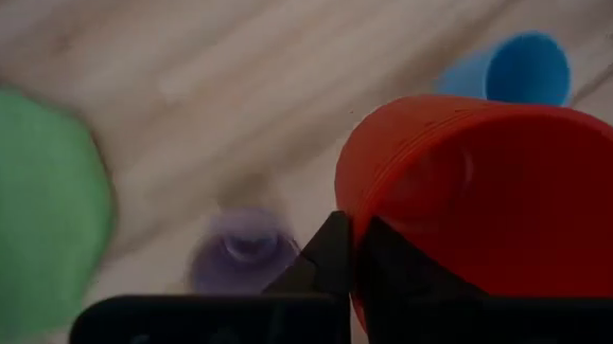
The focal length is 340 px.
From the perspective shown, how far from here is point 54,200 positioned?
31.0cm

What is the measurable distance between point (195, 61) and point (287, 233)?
188 millimetres

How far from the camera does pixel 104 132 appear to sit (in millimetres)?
315

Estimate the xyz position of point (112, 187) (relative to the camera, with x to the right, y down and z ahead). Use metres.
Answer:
(-0.179, 0.015, 0.324)

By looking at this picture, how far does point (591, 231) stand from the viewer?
11.7 cm

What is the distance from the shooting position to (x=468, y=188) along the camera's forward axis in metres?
0.168

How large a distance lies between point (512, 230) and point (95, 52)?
341mm

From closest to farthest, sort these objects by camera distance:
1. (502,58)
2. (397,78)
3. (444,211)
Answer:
(444,211) < (502,58) < (397,78)

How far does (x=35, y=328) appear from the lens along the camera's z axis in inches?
12.54

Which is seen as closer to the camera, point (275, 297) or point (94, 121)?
point (275, 297)

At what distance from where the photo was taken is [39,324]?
0.320 meters

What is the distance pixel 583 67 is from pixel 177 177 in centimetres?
46.8

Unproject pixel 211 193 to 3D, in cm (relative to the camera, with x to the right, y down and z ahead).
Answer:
(-9.2, 2.1, 33.8)

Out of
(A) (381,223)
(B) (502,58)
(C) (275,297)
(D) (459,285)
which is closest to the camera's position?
(C) (275,297)

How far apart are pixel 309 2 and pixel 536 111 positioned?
0.282 meters

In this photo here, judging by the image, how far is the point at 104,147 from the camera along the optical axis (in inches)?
12.49

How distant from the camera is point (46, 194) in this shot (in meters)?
0.309

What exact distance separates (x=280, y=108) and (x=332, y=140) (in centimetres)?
6.1

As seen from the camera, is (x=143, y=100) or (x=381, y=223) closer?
(x=381, y=223)

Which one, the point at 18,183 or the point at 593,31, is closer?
the point at 18,183

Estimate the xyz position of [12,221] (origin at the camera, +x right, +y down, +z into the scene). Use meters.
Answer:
(-0.258, 0.044, 0.310)

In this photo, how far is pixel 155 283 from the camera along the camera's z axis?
1.129 feet

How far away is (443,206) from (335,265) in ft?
0.402
